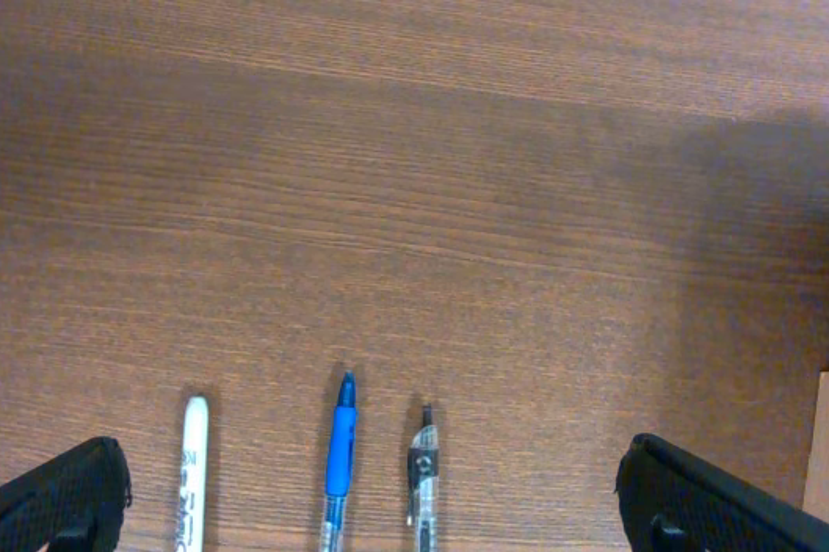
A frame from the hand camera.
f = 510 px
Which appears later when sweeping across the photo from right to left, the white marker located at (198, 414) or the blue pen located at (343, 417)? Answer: the white marker
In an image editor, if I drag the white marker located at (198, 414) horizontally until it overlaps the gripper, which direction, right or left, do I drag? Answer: right
